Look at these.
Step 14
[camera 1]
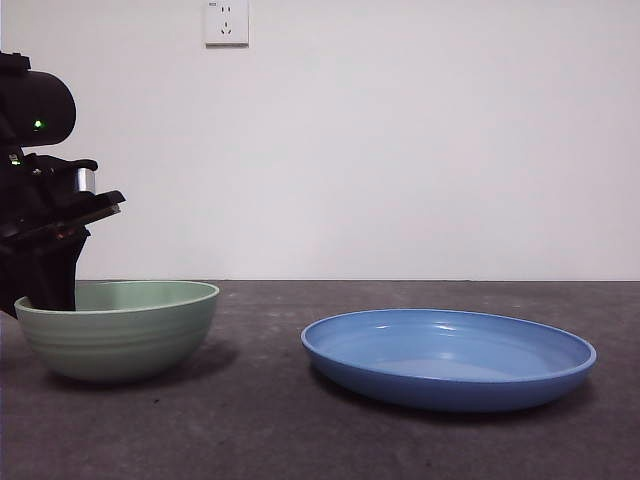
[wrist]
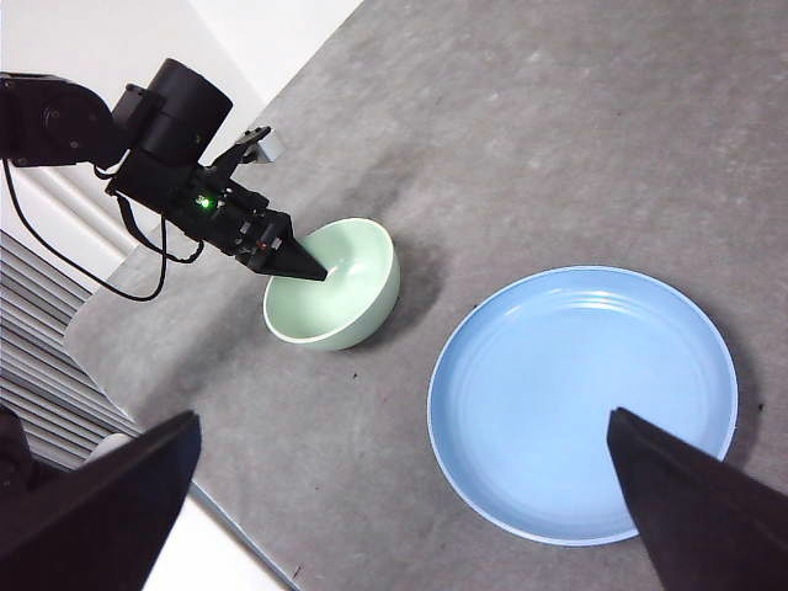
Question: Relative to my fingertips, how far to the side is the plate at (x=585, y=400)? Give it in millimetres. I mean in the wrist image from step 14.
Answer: right: 123

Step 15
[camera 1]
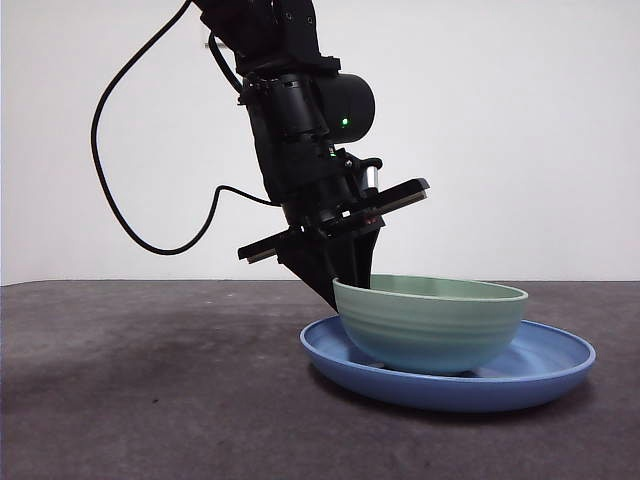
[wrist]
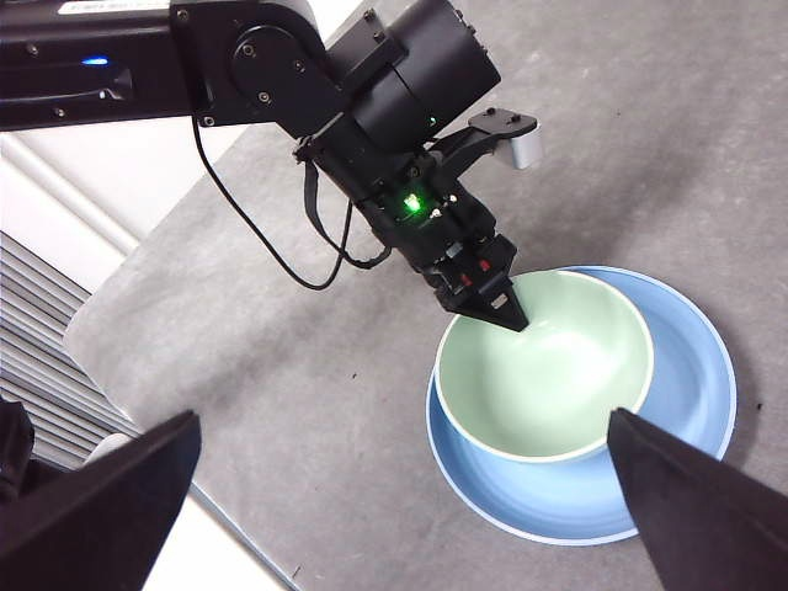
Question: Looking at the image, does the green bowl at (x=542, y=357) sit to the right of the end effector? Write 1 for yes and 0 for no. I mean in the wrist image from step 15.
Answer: 1

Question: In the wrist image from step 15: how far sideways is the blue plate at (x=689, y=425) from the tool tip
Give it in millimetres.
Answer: right: 175

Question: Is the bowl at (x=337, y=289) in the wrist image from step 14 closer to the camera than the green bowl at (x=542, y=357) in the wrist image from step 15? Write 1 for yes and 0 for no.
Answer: 0

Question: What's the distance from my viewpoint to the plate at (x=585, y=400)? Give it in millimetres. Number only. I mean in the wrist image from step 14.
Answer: 379

